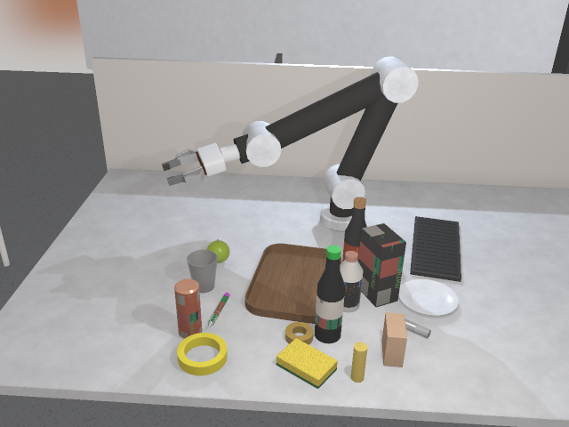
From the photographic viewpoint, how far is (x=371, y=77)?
1.544 metres

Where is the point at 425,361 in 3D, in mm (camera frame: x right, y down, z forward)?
(304, 319, 1237)

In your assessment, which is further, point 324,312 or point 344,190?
point 344,190

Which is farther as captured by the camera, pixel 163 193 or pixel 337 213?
pixel 163 193

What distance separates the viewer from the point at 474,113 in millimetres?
1875

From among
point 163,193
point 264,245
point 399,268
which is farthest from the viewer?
point 163,193

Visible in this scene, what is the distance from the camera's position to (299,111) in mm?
1587

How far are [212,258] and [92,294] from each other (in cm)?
30.7

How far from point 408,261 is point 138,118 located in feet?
3.365

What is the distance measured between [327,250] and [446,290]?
16.60 inches

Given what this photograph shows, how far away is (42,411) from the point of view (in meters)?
2.063

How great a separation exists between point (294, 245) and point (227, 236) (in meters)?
0.210

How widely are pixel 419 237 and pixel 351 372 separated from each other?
59.3 centimetres

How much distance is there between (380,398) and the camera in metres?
1.146

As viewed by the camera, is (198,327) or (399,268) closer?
(198,327)

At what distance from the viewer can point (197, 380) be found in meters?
1.177

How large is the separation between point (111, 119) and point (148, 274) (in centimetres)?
71.0

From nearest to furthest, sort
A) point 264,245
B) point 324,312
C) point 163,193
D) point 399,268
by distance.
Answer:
point 324,312 < point 399,268 < point 264,245 < point 163,193

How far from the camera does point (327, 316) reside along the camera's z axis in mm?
1243

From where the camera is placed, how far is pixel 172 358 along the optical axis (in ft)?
4.033

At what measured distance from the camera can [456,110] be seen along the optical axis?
187.4cm

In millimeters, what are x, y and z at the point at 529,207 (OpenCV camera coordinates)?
(792, -19, 1857)

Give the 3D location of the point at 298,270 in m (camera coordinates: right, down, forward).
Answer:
(0.036, 0.152, 1.518)
